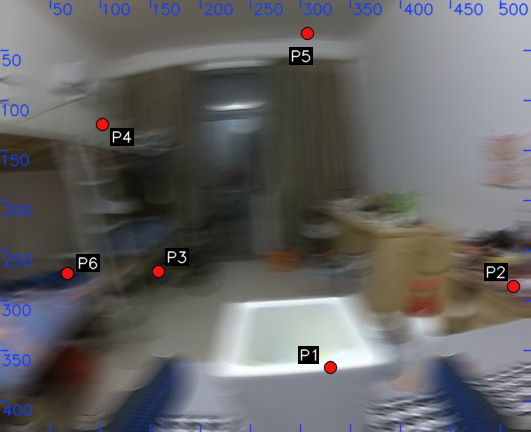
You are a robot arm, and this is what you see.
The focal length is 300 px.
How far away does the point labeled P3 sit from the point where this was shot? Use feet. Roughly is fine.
Approximately 11 ft.
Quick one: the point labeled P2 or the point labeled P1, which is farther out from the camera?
The point labeled P2.
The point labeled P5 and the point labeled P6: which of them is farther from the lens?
The point labeled P5.
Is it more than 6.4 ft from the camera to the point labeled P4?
Yep.
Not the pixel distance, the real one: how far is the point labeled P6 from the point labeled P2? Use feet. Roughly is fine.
Approximately 8 ft.
